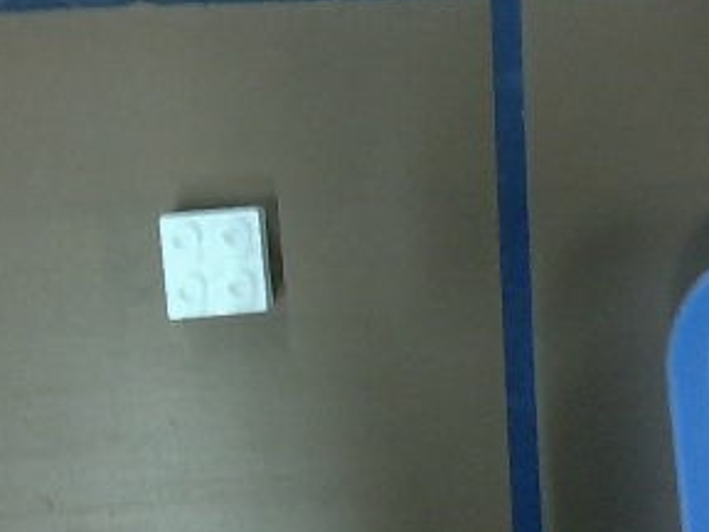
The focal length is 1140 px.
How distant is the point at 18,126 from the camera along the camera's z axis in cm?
38.8

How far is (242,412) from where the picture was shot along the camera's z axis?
38.9 centimetres

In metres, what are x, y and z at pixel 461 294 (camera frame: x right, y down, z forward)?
(0.036, 0.010, 0.384)

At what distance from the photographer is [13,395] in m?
0.391

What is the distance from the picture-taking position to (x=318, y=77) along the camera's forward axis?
38.4 centimetres

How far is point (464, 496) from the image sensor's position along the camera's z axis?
1.269 feet

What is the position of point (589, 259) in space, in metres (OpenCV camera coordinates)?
(0.079, -0.002, 0.382)

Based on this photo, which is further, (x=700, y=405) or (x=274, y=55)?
(x=274, y=55)

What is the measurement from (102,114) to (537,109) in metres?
0.146

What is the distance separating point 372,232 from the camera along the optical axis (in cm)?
38.5

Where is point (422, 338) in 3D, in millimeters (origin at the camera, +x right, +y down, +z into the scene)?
(23, 25, 385)

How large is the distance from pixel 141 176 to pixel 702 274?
0.628ft

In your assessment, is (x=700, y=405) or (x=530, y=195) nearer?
(x=700, y=405)

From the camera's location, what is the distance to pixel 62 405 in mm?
391

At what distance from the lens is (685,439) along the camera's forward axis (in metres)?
0.351

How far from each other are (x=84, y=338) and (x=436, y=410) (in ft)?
0.400

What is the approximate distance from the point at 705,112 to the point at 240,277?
16.4 centimetres

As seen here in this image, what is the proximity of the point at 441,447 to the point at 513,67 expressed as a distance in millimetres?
130

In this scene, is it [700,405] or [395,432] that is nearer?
[700,405]

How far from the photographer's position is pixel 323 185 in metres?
0.385

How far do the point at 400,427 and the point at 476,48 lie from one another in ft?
0.427
